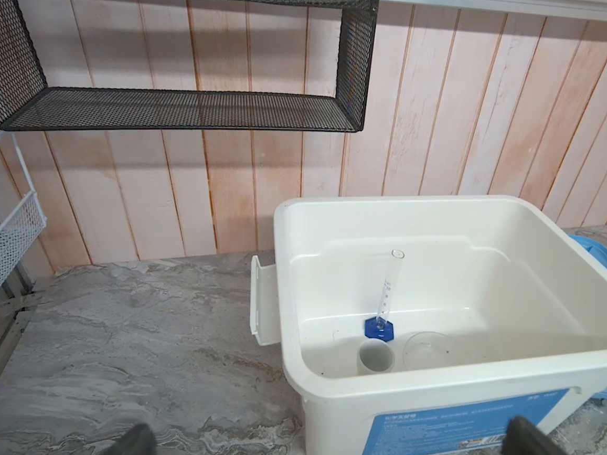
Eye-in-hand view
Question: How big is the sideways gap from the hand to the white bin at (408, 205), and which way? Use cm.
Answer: right 10.3

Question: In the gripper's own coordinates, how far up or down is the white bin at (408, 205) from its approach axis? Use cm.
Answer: down 7.3

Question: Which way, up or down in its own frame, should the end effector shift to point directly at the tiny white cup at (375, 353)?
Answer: down

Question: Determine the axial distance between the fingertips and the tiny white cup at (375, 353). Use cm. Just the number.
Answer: 25.9

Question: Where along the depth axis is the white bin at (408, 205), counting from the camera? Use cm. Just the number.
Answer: 43.2

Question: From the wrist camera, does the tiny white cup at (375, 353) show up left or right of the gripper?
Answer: right

